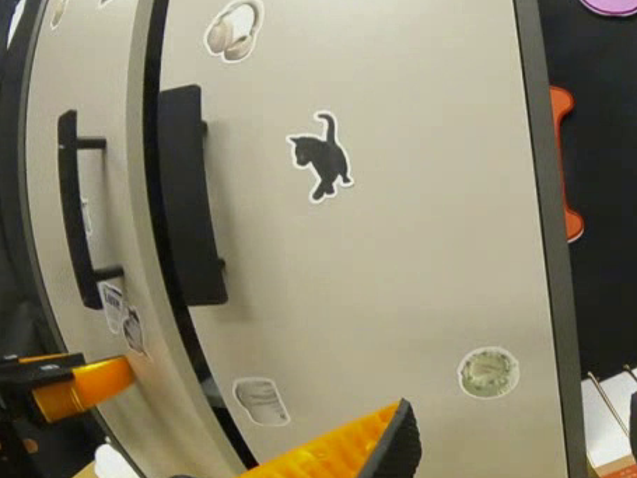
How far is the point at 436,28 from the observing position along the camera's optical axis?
275 millimetres

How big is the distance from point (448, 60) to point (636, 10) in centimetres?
65.8

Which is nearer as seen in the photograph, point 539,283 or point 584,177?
point 539,283

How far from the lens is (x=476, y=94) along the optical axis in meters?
0.277

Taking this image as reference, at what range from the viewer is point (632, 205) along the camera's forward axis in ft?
2.047

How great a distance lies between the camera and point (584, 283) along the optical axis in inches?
26.73

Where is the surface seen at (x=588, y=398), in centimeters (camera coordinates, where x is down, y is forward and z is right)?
(20.5, 38.6, 26.5)

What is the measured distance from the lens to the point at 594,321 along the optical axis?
2.222 feet

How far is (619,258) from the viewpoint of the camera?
644 mm

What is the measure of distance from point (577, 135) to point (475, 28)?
1.682 ft

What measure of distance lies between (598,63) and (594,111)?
0.351 ft

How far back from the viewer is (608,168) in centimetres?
63.6

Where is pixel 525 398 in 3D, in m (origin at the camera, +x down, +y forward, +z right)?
(0.148, 0.306, 0.149)

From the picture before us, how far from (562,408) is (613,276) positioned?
18.97 inches

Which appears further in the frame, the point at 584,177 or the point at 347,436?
the point at 584,177

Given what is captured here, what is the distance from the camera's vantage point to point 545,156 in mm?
277
